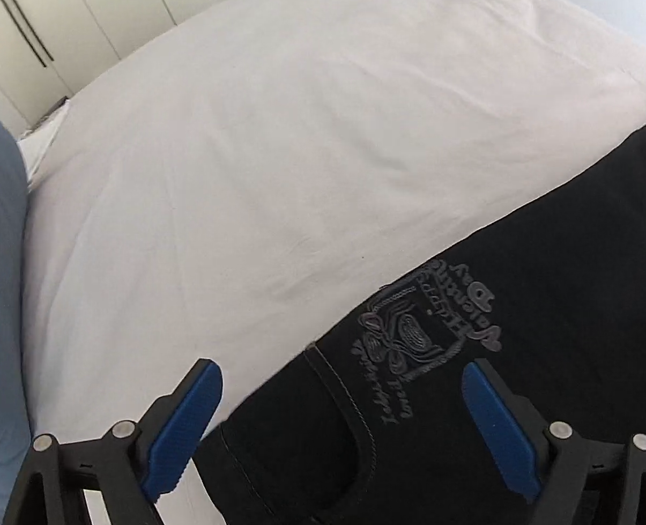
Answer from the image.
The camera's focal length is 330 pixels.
how about point column 187, row 297, is it farther than 20 inches from the camera
Format: JSON

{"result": false}

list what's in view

black garment, white sheet, blue-padded gripper, blue fabric, pale cabinets

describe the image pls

A gripper with blue pads is over a black garment with grey embroidery, laid on a white sheeted surface with pale cabinet doors behind.

Is the sheet located at column 314, row 139 out past 23 inches from the camera? Format: JSON

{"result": false}

Find which of the crest located at column 425, row 326 and point column 327, row 468 lies farther from the camera. Format: JSON

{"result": "crest located at column 425, row 326"}

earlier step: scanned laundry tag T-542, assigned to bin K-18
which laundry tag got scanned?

T-542

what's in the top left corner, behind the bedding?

pale cabinet doors with dark handles

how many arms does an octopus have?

eight

